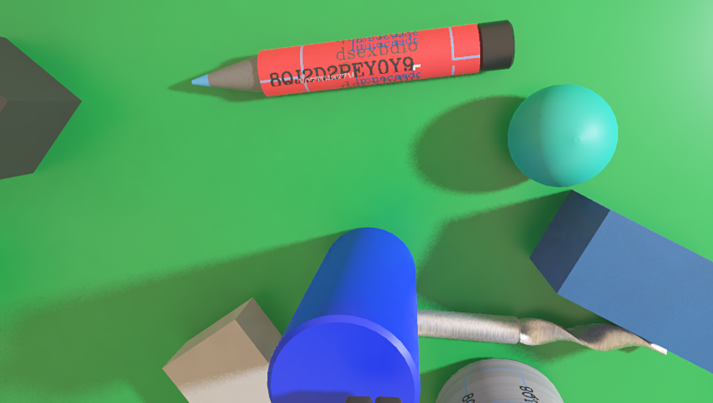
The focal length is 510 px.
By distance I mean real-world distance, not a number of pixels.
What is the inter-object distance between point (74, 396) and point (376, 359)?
18.6 centimetres

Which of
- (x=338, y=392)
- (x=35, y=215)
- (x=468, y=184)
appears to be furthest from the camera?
(x=35, y=215)

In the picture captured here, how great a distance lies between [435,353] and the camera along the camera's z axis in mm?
213

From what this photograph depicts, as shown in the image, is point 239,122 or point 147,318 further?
point 147,318

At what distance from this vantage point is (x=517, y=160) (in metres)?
0.17

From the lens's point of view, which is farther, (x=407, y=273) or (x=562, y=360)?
(x=562, y=360)

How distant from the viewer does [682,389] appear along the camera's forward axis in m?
0.21

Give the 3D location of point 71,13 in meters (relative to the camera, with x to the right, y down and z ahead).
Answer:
(-0.113, -0.075, 0.201)

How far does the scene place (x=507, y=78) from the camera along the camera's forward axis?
190mm

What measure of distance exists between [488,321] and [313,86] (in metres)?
0.11

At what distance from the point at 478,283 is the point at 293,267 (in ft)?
0.25

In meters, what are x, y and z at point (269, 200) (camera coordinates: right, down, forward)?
(-0.036, -0.001, 0.208)

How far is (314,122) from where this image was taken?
20.0cm

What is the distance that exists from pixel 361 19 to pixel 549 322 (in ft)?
0.45

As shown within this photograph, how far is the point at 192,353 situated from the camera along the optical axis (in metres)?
0.20

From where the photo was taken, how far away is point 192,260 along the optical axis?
21.6 cm

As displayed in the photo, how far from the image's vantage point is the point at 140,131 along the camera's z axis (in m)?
0.21
